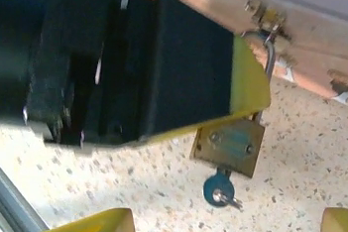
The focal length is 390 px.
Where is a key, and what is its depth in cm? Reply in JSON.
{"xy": [219, 194], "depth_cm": 17.2}
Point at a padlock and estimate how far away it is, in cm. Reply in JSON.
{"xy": [230, 143], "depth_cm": 17.5}
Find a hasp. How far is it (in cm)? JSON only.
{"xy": [265, 21], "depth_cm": 19.8}
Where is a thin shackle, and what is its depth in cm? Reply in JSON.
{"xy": [273, 52], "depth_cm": 19.8}
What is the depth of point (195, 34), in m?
0.16
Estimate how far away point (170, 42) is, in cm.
15.2
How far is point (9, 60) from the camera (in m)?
0.13
